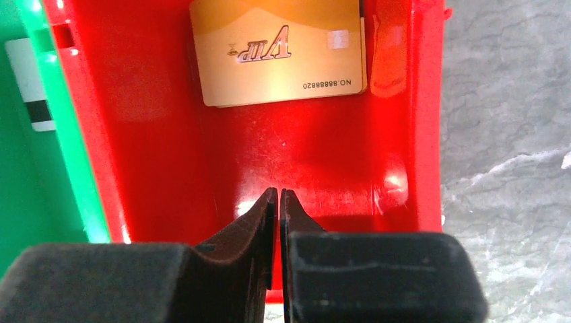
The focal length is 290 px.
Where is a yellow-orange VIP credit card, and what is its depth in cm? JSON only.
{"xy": [280, 53], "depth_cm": 15.3}
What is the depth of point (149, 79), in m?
0.127
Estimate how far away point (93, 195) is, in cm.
10.8
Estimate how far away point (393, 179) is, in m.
0.131
